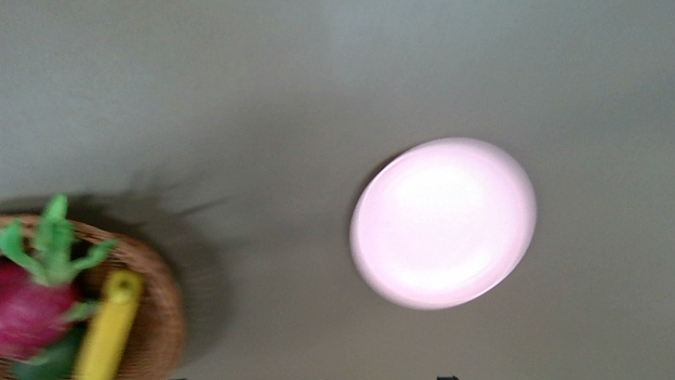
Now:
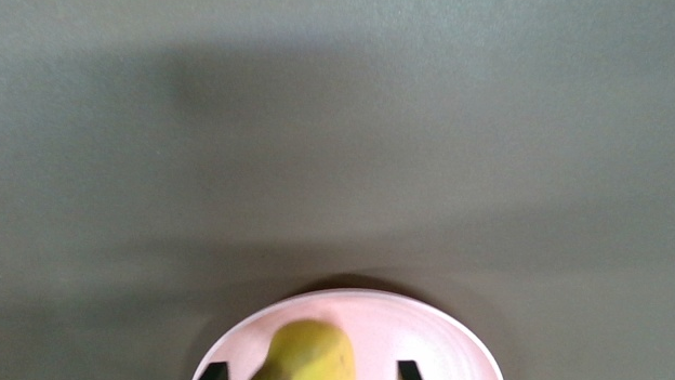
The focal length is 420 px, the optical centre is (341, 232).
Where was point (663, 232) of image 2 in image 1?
[597, 81]
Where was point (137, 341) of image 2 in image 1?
[321, 200]
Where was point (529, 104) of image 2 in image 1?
[509, 26]
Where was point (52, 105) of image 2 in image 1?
[278, 74]
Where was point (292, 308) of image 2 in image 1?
[405, 160]
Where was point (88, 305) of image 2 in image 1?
[295, 183]
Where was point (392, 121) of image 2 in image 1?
[442, 49]
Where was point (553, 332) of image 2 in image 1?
[550, 154]
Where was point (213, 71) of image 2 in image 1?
[353, 42]
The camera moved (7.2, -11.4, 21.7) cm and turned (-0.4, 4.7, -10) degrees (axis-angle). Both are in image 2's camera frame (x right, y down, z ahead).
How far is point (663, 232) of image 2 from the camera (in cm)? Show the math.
Match in image 1: (597, 81)
Lens distortion: small
Without the rotation = (597, 81) rotated by (0.4, -4.7, 10) degrees = (574, 127)
Parallax in y = 127 - 232 = -105 px
Pixels from centre = 127 - 232 = -105 px
Depth = (focal length * move down - pixels from centre * move ahead) / parallax = (420 * (-11.4) - (-105) * 21.7) / (-105) = (-4788 - (-2278.5)) / (-105) = -2509.5 / (-105) = 23.9 cm
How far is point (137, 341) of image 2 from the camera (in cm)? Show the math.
Match in image 1: (321, 200)
Lens distortion: small
Without the rotation = (321, 200) rotated by (0.4, -4.7, 10) degrees = (293, 191)
Parallax in x = 293 - 137 = 156 px
Pixels from centre = 293 - 341 = -48 px
Depth = (focal length * move right - pixels from centre * move ahead) / parallax = (420 * 7.2 - (-48) * 21.7) / 156 = (3024 - (-1041.6)) / 156 = 4065.6 / 156 = 26.1 cm
